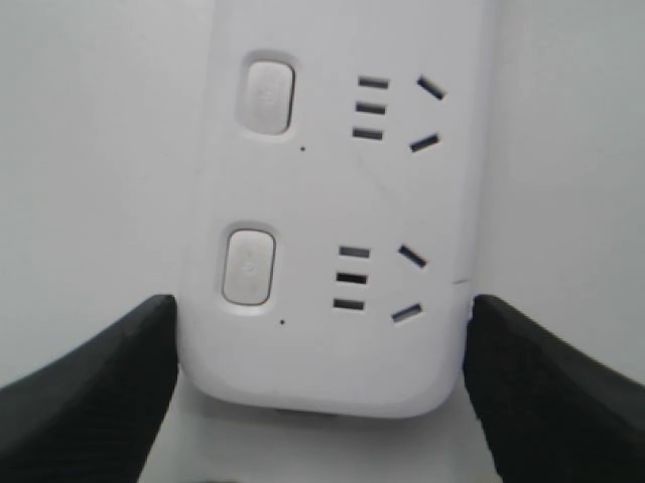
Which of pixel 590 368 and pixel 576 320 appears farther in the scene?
pixel 576 320

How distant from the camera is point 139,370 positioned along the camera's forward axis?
0.314ft

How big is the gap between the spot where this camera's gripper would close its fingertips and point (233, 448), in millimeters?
44

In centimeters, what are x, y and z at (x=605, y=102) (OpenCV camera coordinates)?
(8.6, -3.5, 15.2)

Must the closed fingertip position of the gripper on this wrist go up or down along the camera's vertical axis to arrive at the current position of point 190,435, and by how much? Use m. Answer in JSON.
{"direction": "down", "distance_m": 0.027}

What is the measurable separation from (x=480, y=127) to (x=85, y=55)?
0.110 metres

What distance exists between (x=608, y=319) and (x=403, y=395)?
0.075 meters

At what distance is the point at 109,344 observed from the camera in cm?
9.0

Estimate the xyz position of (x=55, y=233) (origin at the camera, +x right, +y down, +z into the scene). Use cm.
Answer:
(-7.3, 0.4, 13.9)

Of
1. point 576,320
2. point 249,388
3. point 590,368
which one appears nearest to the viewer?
point 590,368

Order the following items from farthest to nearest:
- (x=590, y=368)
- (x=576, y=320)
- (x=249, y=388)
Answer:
(x=576, y=320), (x=249, y=388), (x=590, y=368)

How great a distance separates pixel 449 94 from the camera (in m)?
0.118

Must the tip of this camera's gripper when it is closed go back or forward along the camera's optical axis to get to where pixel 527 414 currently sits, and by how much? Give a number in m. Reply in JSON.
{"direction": "back", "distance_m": 0.030}

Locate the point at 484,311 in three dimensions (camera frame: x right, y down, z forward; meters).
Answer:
(0.036, 0.020, 0.108)

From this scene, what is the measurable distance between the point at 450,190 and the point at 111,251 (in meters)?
0.093

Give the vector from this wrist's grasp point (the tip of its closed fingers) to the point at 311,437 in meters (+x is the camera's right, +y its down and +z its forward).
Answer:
(-0.004, 0.029, 0.020)

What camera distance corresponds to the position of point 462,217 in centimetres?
11.7

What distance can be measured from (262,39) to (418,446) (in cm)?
11.7

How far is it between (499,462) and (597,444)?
3.9 cm

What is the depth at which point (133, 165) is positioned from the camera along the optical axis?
14.1 cm

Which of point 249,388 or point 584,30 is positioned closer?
point 249,388

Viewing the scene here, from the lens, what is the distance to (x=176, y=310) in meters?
0.115

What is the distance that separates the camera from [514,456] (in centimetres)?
9.6

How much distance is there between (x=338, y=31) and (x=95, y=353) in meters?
0.085

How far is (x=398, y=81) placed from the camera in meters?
0.116

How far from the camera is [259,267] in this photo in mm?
113

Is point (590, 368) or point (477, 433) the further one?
point (477, 433)
